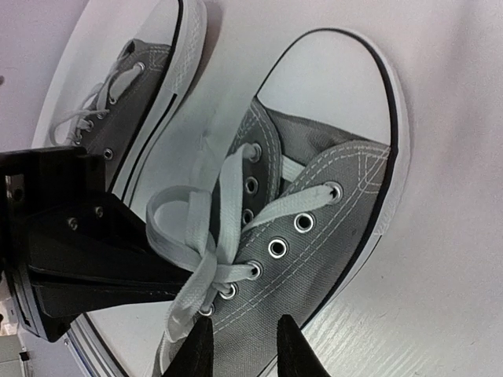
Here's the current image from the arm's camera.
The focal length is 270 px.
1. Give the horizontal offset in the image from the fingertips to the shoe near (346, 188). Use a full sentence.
The lateral shift required before the jaws line up with the shoe near (346, 188) is 0.038 metres to the right.
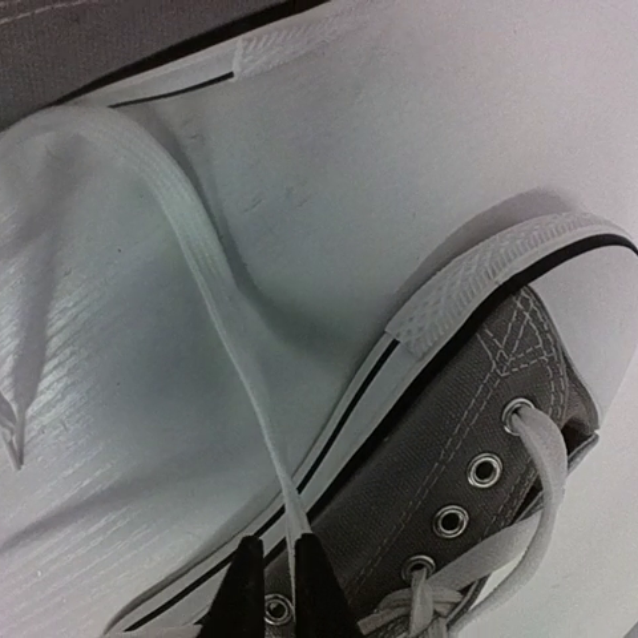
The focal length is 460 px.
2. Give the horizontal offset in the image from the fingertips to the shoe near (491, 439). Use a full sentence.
The lateral shift required before the jaws line up with the shoe near (491, 439) is 0.051 metres to the right.
